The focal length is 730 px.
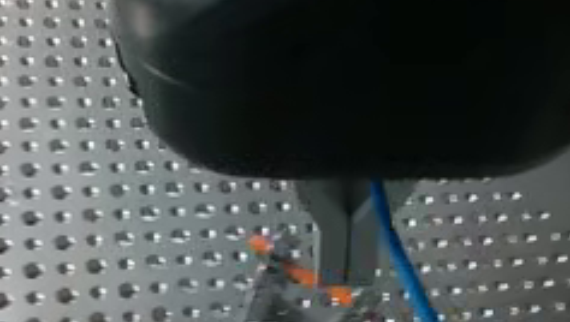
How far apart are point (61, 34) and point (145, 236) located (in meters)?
0.136

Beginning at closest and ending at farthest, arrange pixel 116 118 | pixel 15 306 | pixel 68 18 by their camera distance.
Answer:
pixel 15 306 → pixel 116 118 → pixel 68 18

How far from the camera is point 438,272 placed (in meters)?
0.389

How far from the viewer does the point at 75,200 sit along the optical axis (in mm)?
370

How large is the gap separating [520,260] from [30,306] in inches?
10.23

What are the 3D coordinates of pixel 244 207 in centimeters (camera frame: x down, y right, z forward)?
(2.5, -2.2, 38.7)

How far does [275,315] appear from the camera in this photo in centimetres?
22.3

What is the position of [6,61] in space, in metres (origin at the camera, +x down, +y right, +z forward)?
(-0.054, -0.152, 0.410)

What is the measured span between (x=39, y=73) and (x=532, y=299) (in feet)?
0.971

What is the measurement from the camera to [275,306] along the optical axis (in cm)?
22.1

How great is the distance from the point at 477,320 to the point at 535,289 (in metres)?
0.043

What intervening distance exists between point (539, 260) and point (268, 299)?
247 millimetres

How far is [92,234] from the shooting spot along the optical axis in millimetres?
361

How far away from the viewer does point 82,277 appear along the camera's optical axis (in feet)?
1.140

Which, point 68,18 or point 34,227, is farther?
point 68,18

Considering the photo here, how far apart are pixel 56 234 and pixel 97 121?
0.234 feet

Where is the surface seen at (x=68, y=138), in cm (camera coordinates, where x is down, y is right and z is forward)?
(-1.2, -11.4, 39.0)

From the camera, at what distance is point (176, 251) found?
0.365 metres

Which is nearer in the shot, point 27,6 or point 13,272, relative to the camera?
point 13,272

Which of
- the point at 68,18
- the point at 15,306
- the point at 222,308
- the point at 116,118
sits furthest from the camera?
the point at 68,18

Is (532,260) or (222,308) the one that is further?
(532,260)

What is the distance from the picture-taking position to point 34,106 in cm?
39.7

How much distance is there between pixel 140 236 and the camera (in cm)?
36.6
